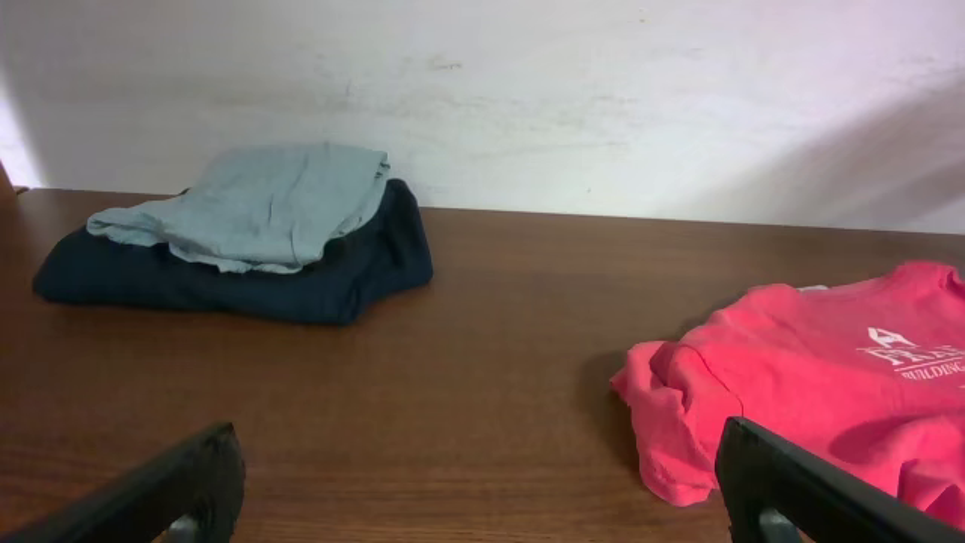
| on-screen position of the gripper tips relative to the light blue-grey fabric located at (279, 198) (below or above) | below |
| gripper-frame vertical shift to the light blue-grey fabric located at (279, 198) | down: 5.9 cm |
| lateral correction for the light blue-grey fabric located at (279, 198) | left |
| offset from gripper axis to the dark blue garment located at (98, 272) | left: 31.3 cm, then down: 10.2 cm |
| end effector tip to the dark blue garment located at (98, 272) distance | 43.4 cm |
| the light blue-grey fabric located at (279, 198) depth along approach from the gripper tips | 34.6 cm |
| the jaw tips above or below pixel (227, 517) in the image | above |
